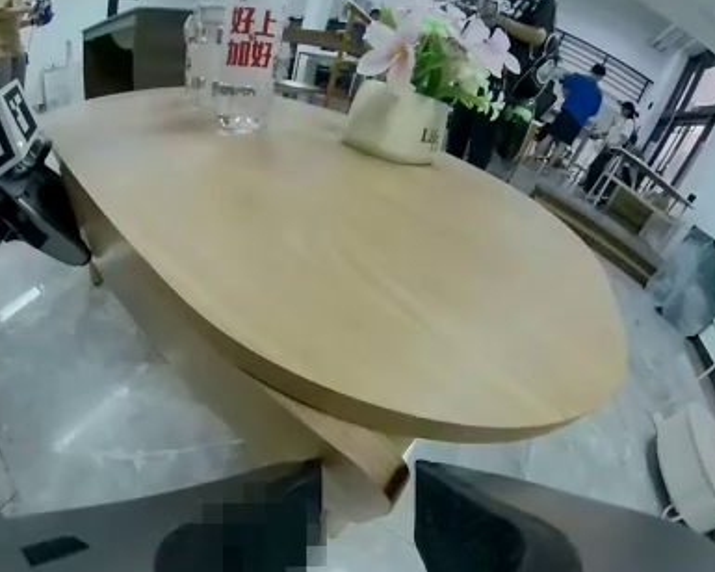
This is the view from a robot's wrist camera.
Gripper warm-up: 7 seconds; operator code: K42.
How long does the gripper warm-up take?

7 seconds

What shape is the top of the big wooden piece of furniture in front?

Oval

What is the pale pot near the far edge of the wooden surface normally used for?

Holding flowers or plants

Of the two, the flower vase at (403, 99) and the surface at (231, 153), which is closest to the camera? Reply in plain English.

Going with the surface at (231, 153).

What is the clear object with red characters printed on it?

A drinking glass or cup

